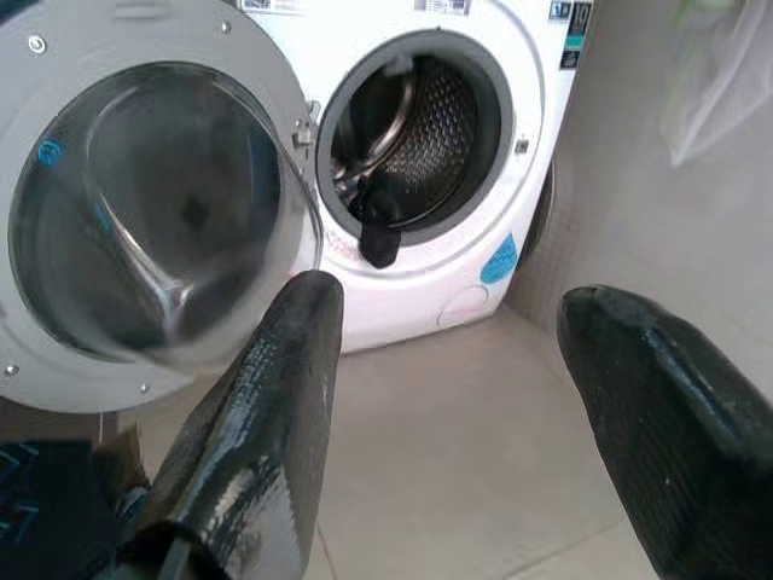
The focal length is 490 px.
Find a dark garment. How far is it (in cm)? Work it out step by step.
Pixel: (377, 231)
Endpoints: (374, 266), (378, 172)
Apparent size = sqrt((378 - 374)**2 + (266 - 172)**2) = 94 px
Real size ~ 17.1 cm
Depth = focal length * real size / apparent size = 490 * 17.1 / 94 = 89.1 cm
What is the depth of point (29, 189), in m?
0.39
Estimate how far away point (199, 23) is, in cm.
45.6
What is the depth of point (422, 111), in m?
0.83
